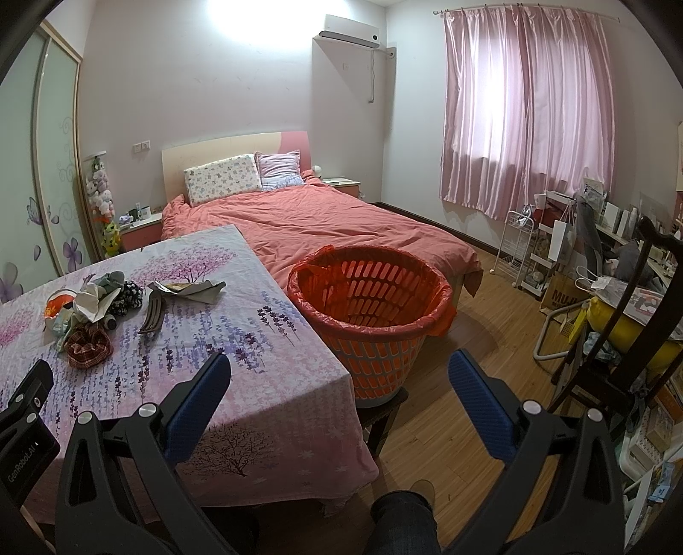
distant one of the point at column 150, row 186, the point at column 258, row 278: The point at column 150, row 186
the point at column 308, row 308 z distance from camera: 36.4 cm
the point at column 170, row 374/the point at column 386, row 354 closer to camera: The point at column 170, row 374
